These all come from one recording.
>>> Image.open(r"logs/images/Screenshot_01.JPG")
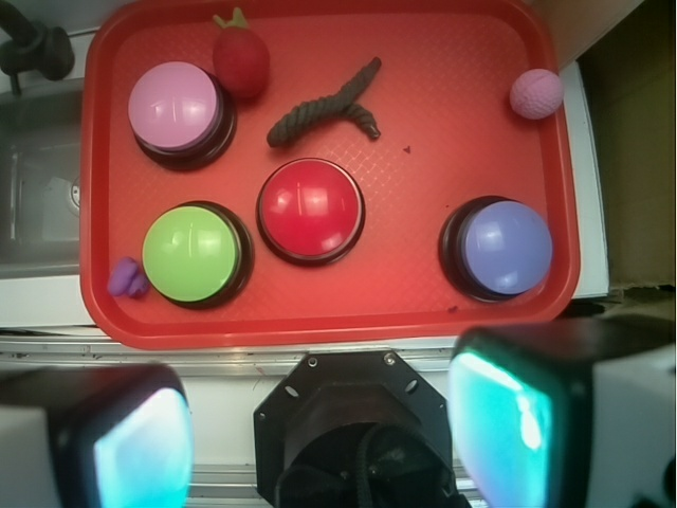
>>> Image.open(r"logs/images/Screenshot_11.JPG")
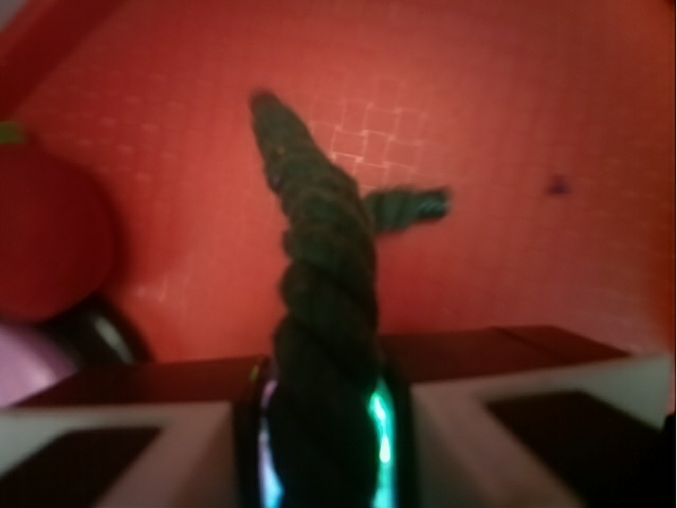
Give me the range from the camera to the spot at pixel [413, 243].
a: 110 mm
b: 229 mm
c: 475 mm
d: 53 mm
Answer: a: 110 mm
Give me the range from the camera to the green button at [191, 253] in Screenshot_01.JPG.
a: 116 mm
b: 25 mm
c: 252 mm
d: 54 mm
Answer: c: 252 mm
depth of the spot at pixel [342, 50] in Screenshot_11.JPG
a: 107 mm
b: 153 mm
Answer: a: 107 mm
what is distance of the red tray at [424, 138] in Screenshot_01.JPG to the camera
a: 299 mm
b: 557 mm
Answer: a: 299 mm
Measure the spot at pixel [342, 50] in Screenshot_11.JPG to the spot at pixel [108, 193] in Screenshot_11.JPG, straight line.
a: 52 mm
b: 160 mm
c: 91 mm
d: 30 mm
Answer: c: 91 mm
